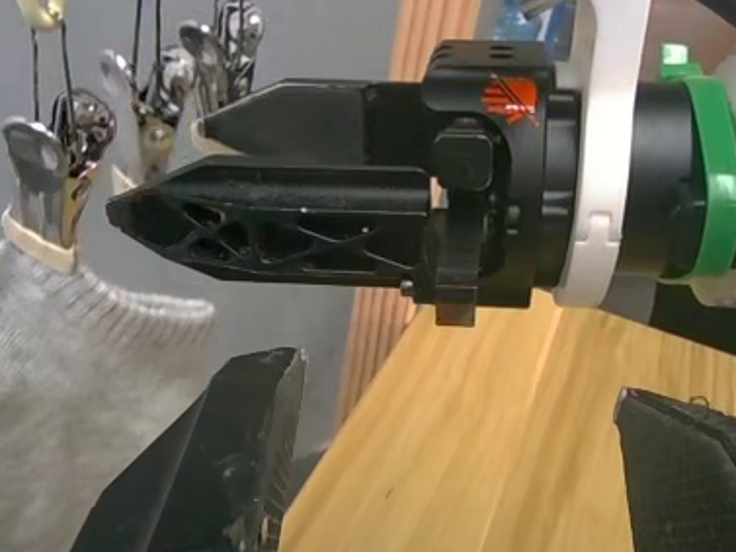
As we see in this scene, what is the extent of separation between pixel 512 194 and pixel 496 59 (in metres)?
0.03

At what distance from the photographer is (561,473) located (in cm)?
45.8

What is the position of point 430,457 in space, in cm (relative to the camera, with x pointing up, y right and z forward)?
(-11.4, 3.9, 47.1)

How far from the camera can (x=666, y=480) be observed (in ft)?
0.28

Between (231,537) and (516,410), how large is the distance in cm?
46.9

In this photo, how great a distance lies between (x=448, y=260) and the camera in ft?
0.52

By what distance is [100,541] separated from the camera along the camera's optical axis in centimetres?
6.3

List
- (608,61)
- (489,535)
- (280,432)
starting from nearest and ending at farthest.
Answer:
(280,432) < (608,61) < (489,535)

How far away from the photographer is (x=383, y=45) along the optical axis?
68.2cm

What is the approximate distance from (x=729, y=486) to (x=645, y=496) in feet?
0.07

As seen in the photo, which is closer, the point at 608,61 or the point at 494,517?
the point at 608,61

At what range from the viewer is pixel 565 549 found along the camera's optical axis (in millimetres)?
407

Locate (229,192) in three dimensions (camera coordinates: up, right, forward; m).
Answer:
(0.017, -0.029, 0.162)

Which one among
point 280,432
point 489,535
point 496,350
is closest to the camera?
point 280,432

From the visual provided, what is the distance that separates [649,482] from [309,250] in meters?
0.10

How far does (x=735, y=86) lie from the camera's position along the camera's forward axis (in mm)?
168

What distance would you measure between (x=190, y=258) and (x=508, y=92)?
7.8cm

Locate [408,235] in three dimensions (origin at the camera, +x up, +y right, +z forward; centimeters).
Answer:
(0.8, 0.8, 15.9)

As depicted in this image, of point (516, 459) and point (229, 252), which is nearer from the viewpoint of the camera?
point (229, 252)

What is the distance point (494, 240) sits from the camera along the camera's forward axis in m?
0.17

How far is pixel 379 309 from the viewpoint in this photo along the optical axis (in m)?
0.65

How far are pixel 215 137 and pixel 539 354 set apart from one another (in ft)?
1.36
